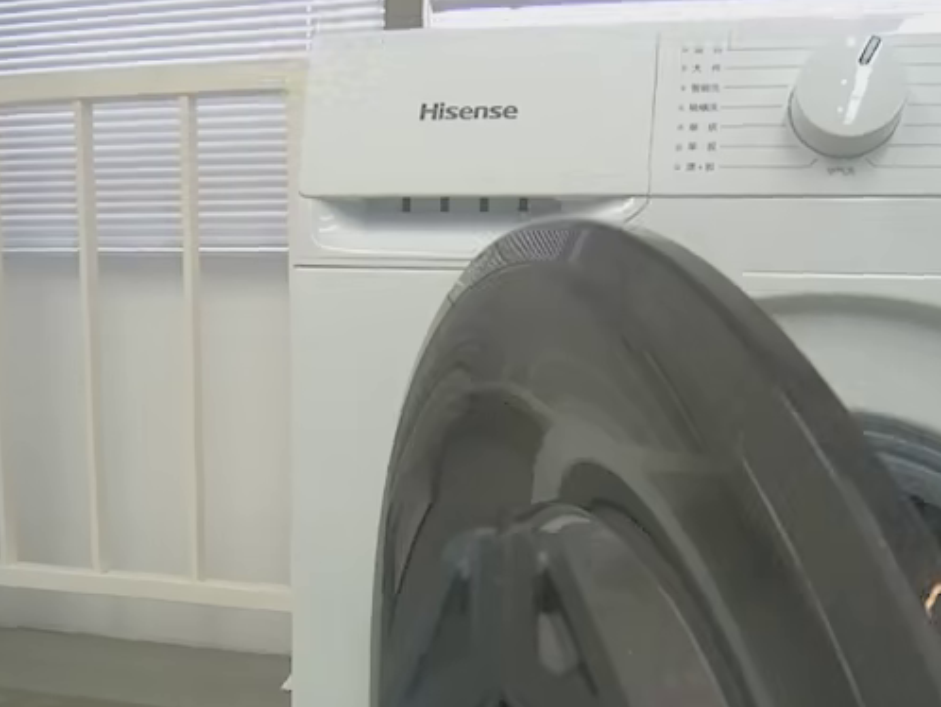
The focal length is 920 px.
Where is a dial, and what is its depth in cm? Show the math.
Pixel: (849, 84)
Edge pixels: (847, 38), (847, 155)
Size in pixels = 155 − 38 = 117 px
Real size ≈ 5.7 cm
Depth = focal length × real size / size in pixels = 920 × 5.7 / 117 = 44.8 cm
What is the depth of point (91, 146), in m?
1.45
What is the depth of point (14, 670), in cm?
160.9
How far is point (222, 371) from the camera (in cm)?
147.4
